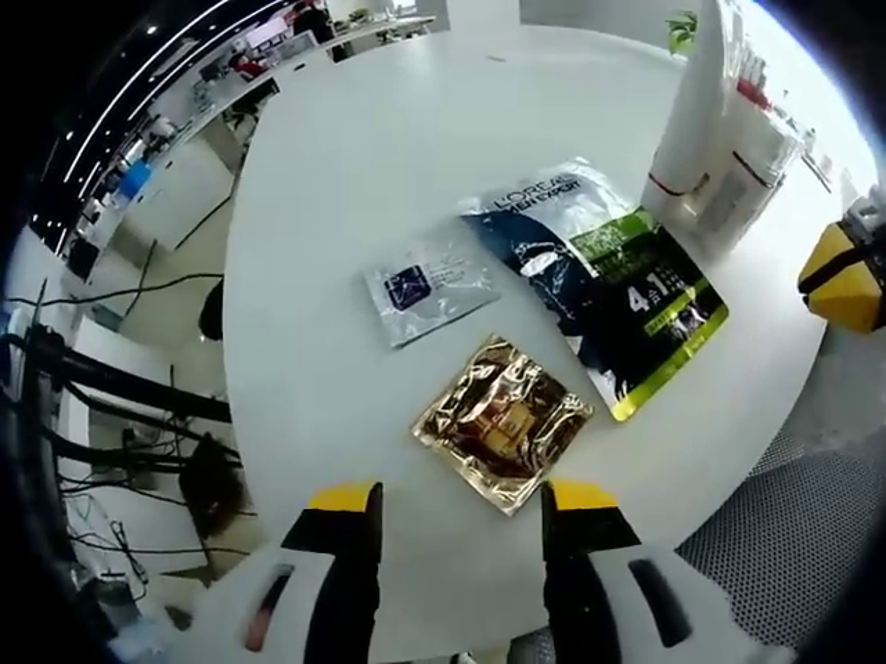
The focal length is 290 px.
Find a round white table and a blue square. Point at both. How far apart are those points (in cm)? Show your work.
Round white table: at (360, 166), depth ≈ 21.4 cm
Blue square: at (407, 287), depth ≈ 16.2 cm
Offset in the image plane ≈ 14.1 cm
Depth offset = 21.4 − 16.2 = 5.2 cm
Distance = √(offset in the image plane² + depth offset²) = √(14.1² + 5.2²) = 15.0 cm
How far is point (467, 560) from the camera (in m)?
0.113
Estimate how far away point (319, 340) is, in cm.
16.0
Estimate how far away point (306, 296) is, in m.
0.172
